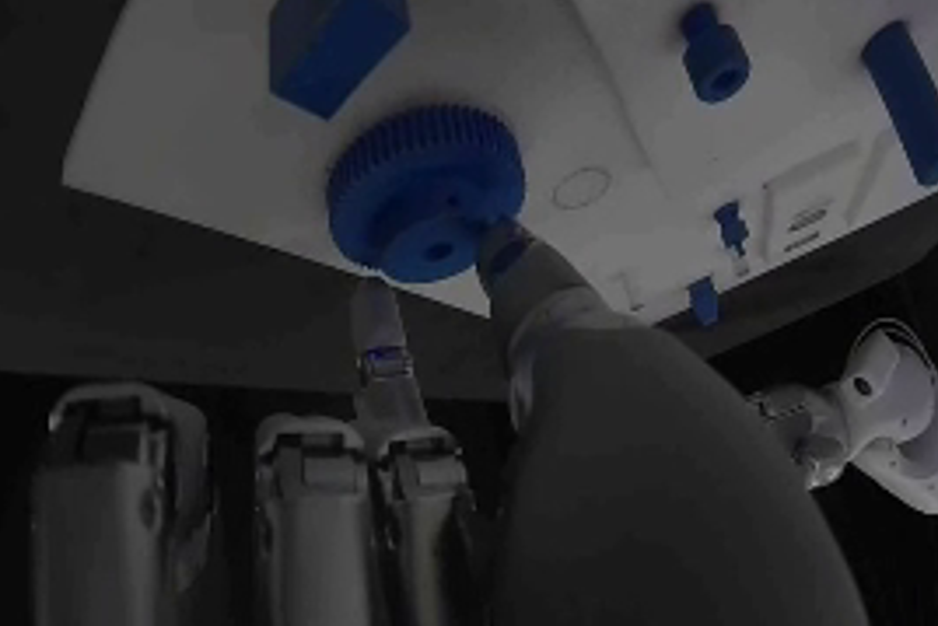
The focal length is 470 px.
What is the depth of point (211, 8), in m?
0.072
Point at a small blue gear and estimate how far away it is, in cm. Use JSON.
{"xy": [411, 197], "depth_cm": 12.2}
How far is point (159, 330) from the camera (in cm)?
17.4
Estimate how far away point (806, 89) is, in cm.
11.7
